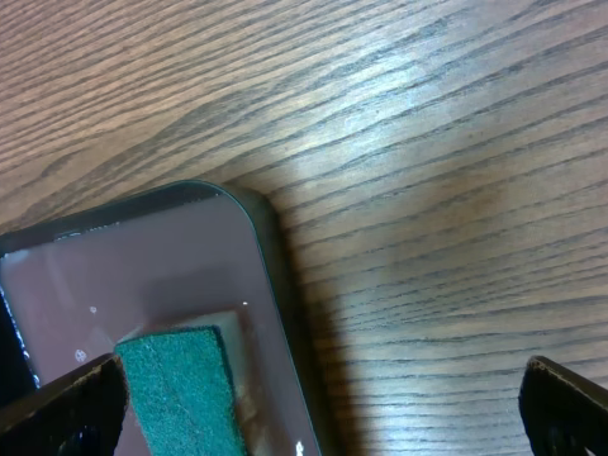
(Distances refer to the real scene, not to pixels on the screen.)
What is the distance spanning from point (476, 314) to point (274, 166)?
11.0 cm

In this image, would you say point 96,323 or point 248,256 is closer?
point 248,256

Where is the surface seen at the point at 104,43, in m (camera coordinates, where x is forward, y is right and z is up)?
(0.195, -0.093, 0.086)

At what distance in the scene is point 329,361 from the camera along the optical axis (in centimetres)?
19.8

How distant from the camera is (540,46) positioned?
0.489 ft

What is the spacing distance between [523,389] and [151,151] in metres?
0.180

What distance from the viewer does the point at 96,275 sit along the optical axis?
0.718 ft

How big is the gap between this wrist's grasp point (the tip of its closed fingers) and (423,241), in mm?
97

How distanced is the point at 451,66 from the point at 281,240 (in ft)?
0.335

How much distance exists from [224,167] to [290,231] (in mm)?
42

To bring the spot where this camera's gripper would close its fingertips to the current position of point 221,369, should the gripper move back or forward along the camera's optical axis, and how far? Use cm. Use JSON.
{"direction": "forward", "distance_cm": 8.2}

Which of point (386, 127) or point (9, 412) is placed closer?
point (9, 412)

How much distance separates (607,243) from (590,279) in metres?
0.016

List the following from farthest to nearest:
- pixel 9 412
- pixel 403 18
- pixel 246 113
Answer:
pixel 246 113
pixel 403 18
pixel 9 412

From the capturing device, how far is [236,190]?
0.176m

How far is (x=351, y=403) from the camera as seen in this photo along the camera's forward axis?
199mm

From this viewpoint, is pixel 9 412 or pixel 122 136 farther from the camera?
pixel 122 136

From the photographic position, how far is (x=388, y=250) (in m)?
0.180

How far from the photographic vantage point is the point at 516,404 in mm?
179

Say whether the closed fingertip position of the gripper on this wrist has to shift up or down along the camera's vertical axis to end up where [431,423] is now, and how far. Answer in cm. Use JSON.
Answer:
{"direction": "down", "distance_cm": 5.8}

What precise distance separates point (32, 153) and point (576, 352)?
0.277 meters

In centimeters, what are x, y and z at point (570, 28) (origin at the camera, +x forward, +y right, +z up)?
(14.5, 9.8, 7.3)

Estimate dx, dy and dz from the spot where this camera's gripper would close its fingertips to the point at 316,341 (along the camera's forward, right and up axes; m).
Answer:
(0.103, 0.002, -0.020)

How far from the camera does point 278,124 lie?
18.1 cm

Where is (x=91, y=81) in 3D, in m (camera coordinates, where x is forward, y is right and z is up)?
(0.200, -0.102, 0.070)

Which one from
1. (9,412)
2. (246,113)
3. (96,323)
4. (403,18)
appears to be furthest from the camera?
(96,323)

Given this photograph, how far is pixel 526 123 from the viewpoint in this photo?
0.510ft
